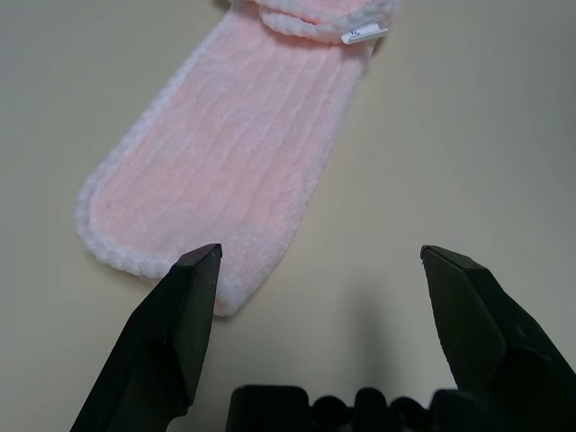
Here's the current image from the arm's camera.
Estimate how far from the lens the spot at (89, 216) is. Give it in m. 0.184 m
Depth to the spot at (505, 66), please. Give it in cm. 25.8 cm
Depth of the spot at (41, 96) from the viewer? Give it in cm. 24.9 cm
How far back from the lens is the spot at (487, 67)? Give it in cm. 25.7 cm
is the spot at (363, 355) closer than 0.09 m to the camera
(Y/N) N
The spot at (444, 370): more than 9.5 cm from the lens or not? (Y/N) Y
